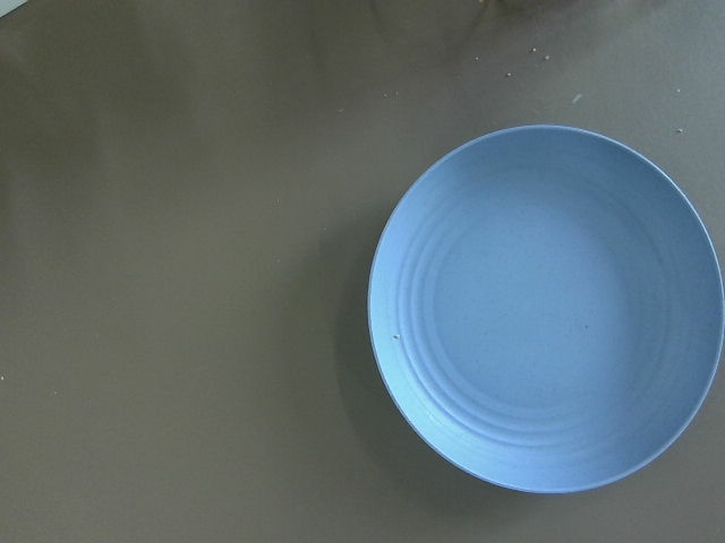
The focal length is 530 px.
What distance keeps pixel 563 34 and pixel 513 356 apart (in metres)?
0.226

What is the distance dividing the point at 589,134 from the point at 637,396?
172mm

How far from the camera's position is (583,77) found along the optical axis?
365 mm

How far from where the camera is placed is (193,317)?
1.100 ft

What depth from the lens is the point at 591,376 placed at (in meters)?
0.347

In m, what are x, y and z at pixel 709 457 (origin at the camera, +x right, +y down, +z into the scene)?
(0.233, 0.123, 0.352)

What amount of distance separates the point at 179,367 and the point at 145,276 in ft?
0.202

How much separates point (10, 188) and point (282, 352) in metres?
0.201

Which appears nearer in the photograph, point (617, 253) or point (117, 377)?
point (117, 377)

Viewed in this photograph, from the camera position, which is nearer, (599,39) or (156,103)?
(156,103)

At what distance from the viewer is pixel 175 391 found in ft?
1.087

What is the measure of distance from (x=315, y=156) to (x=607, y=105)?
205 mm

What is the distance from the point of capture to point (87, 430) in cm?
32.6

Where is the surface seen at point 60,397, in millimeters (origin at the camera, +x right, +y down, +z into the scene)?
(-188, 76, 326)

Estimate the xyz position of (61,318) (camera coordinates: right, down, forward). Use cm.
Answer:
(-18.9, 2.7, 32.9)

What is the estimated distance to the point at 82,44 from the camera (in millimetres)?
341

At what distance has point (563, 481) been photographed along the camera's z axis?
324 mm

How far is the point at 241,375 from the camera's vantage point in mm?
335

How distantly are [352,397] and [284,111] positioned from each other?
0.633 ft

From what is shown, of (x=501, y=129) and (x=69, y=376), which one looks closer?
(x=69, y=376)

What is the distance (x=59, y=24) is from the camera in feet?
1.119
